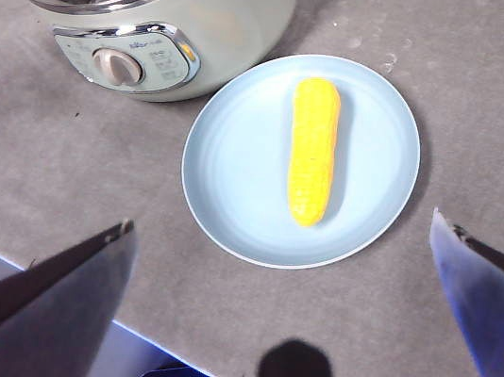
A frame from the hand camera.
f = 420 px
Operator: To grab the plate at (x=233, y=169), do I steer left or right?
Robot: Left.
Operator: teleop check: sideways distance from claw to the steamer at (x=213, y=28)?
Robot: 2.4 inches to the left.
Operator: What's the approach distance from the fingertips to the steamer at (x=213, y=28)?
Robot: 9.8 inches.
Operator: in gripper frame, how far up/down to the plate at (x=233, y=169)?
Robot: 3.2 inches down.
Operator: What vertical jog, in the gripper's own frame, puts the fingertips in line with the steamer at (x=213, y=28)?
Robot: 1.5 inches up.
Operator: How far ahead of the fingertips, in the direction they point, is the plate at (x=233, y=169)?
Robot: 9.1 inches.
